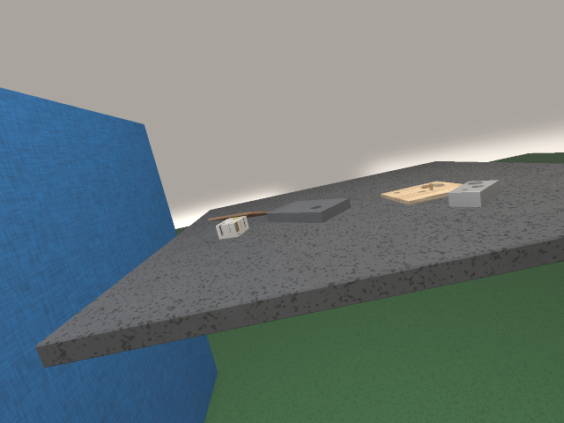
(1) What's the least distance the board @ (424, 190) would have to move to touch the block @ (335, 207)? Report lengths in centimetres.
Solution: 8.8 centimeters.
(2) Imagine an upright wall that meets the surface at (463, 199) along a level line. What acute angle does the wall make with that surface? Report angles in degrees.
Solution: 0°.
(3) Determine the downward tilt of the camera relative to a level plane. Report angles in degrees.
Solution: 11°.
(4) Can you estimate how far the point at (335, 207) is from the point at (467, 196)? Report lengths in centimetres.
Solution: 23.2 centimeters.
